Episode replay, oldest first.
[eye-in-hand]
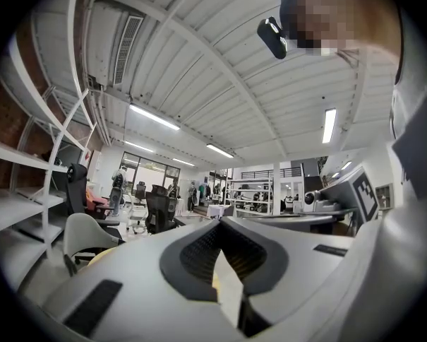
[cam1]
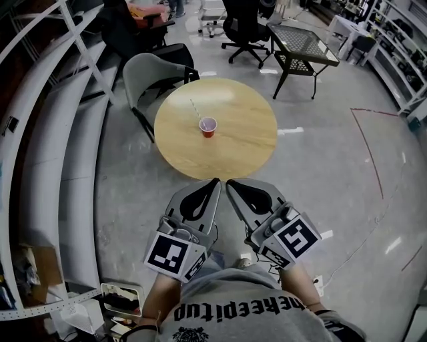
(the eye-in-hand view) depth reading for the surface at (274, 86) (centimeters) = 126
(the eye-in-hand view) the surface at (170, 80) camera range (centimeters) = 138
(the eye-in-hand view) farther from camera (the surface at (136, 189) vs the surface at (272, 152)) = surface at (136, 189)
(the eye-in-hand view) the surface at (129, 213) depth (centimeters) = 176
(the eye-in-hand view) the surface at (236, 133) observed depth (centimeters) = 280
